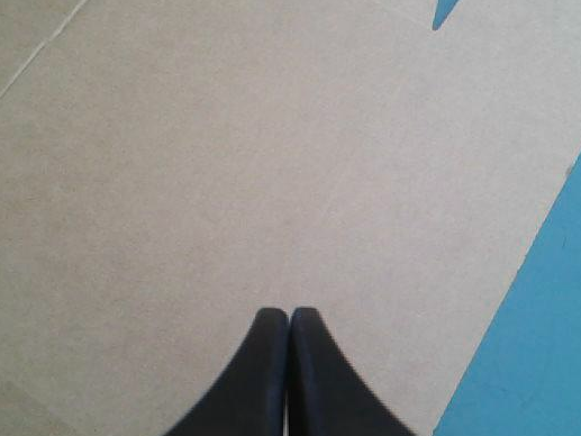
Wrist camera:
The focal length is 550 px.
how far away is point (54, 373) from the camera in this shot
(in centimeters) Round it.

From the lens, point (54, 373) is about 27 cm away.

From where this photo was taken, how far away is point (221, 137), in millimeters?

Point (221, 137) appears at a camera distance of 298 mm.

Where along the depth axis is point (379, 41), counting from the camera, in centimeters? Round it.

Looking through the camera, point (379, 41) is about 31 cm away.

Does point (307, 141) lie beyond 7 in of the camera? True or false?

True

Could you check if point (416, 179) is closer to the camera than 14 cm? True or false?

False

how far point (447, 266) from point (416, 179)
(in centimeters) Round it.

Taking depth into account, point (447, 266) and point (416, 179) are 5 cm apart.

